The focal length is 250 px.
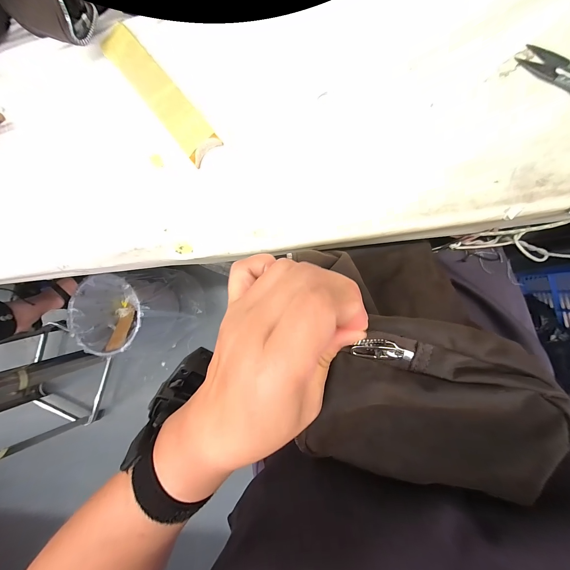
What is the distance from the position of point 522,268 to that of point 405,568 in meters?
0.88

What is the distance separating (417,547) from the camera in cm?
12.2

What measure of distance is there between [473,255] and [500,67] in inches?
7.52

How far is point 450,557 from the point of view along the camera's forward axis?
0.384 feet

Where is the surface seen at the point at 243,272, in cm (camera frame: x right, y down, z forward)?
(-2.6, -0.8, 15.7)

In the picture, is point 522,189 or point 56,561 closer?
point 56,561

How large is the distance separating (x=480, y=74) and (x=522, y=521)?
32.0 centimetres

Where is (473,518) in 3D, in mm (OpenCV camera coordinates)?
(93, 116, 125)

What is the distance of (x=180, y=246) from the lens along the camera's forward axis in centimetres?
25.5

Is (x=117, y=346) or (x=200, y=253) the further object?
(x=117, y=346)

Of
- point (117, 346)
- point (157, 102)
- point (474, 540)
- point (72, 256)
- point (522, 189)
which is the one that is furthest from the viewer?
point (117, 346)

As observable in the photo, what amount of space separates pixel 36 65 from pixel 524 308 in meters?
0.68

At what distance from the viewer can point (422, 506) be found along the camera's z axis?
135mm

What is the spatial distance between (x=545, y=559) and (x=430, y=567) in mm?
47

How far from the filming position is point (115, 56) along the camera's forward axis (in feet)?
0.86

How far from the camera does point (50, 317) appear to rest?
1131 mm

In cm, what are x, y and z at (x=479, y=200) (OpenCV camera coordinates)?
(16.8, -7.2, 21.7)

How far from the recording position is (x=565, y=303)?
622 mm

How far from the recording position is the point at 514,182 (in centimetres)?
21.2

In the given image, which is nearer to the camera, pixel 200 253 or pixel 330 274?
pixel 330 274

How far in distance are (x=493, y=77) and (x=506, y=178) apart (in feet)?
0.30

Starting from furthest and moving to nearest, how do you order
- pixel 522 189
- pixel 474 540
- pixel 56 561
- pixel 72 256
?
pixel 72 256 > pixel 522 189 > pixel 56 561 > pixel 474 540

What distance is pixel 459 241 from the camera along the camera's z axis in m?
0.31
